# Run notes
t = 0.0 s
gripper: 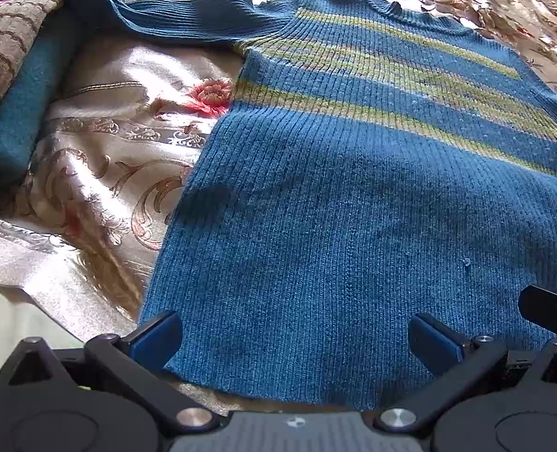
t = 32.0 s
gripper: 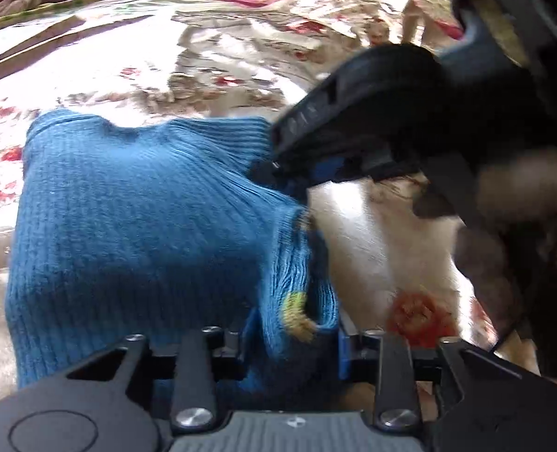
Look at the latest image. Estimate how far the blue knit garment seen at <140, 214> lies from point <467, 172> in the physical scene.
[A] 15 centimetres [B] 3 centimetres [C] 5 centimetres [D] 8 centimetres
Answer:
A
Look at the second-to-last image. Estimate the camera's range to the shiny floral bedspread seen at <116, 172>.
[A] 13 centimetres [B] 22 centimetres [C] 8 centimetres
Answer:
B
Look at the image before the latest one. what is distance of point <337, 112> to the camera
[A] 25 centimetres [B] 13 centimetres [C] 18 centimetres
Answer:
A
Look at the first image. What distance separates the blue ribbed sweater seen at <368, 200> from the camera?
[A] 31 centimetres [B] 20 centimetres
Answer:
B
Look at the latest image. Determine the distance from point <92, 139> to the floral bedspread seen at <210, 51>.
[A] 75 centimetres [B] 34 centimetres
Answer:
B
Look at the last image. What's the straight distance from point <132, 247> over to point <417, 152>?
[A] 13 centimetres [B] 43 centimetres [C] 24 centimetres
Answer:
A
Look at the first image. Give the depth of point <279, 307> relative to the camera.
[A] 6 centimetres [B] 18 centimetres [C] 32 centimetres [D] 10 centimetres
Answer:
B
